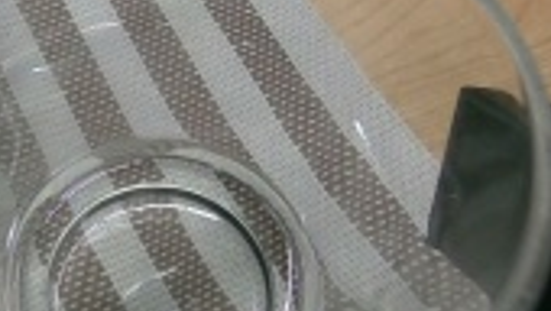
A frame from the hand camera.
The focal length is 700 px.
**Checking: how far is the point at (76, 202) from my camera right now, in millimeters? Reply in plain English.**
Roughly 147 mm.

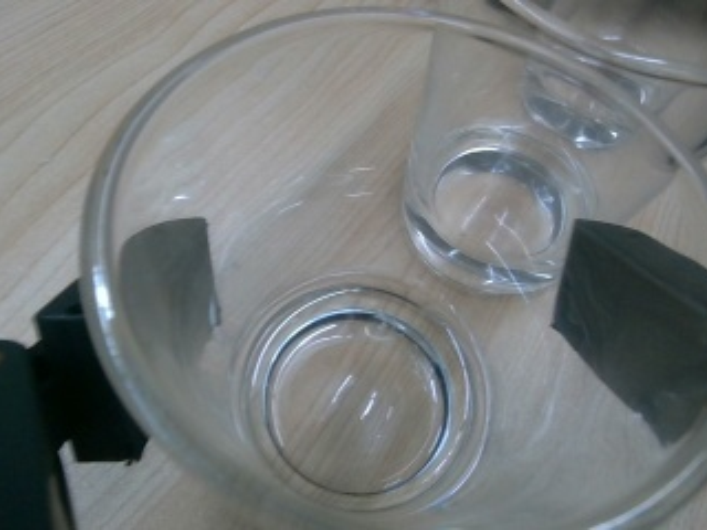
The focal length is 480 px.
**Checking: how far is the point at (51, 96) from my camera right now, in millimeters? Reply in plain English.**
Roughly 175 mm.

